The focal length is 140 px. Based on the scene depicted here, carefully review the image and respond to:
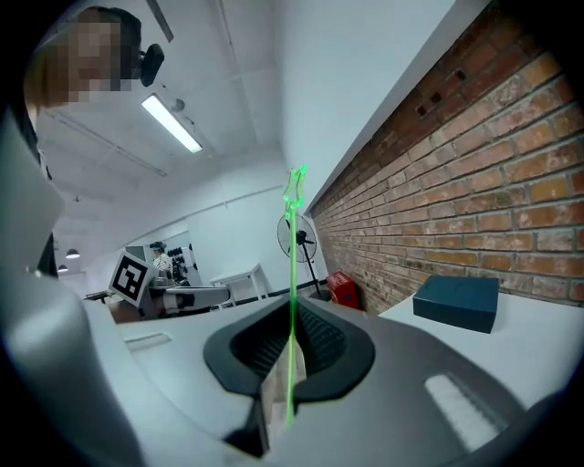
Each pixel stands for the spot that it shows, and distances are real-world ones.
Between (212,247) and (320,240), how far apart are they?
2.19m

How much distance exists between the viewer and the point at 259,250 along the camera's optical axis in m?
2.63

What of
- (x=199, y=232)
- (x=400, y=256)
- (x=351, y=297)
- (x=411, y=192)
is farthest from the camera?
(x=199, y=232)

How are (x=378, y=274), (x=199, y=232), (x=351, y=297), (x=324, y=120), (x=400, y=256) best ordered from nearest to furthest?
(x=400, y=256) < (x=324, y=120) < (x=378, y=274) < (x=351, y=297) < (x=199, y=232)

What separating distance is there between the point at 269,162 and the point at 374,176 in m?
2.52

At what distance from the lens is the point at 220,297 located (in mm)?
207

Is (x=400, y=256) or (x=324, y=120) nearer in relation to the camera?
(x=400, y=256)

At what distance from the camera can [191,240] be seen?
256.4cm

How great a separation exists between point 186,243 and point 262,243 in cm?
200.5

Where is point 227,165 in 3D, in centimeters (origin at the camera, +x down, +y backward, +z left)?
(-143.3, -264.2, 147.1)

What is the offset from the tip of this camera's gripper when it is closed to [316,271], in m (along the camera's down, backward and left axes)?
(0.735, -2.521, -0.415)

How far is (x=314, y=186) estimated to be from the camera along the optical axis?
4.432ft

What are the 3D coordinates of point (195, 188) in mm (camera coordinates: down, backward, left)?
(-960, -2593, 2217)

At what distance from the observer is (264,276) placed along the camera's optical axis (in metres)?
2.62

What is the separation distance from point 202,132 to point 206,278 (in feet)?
9.29

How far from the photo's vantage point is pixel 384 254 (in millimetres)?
770

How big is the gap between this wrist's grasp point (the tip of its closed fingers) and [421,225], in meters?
0.65

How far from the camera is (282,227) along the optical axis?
2204mm

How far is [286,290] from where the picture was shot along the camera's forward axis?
2.64 m

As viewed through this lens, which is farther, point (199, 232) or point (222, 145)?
point (199, 232)

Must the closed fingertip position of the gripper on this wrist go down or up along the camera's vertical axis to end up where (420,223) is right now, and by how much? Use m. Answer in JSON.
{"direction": "up", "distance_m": 0.089}

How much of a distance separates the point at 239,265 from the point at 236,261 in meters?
0.11

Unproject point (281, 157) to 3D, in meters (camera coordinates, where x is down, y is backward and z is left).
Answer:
(-1.580, -2.711, 0.297)

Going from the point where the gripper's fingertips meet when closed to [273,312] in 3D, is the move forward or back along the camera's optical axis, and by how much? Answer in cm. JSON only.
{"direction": "back", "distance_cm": 2.4}

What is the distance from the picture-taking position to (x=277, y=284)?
2.63m

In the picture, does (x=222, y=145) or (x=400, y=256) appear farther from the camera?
(x=222, y=145)

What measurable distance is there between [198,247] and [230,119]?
2.55m
